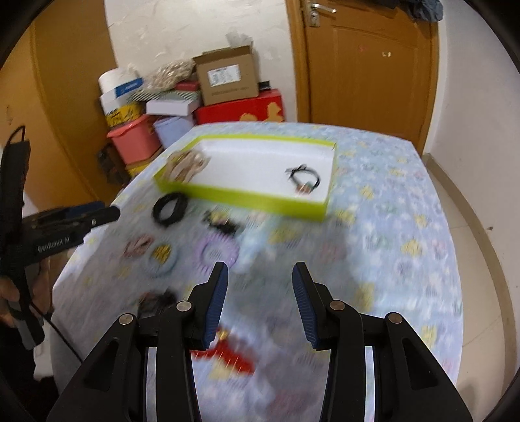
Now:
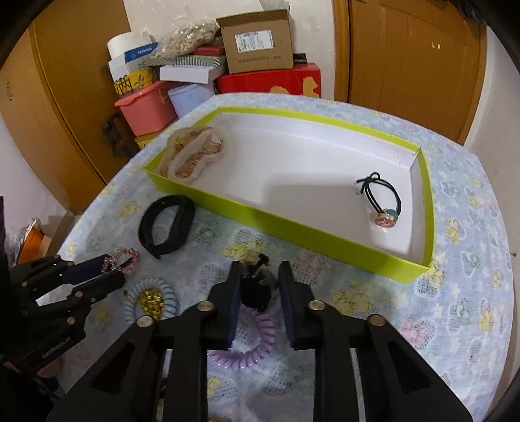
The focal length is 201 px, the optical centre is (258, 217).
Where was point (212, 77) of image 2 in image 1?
[191, 110]
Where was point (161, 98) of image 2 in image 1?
[147, 129]
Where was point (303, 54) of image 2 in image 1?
[267, 82]
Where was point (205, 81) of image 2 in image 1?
[185, 113]
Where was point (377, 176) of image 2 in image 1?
[304, 166]
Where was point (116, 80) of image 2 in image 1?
[107, 113]
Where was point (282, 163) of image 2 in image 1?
[241, 168]
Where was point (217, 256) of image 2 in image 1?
[203, 220]
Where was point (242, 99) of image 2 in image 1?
[216, 128]
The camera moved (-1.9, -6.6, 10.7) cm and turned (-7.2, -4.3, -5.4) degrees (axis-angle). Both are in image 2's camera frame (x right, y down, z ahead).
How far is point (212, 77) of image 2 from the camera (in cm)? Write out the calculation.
Match in image 1: (191, 110)
Lens distortion: too large to triangulate
Estimated depth: about 56.9 cm
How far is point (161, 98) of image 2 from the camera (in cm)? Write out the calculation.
Match in image 1: (147, 129)
Lens distortion: too large to triangulate
Estimated depth: about 63.9 cm
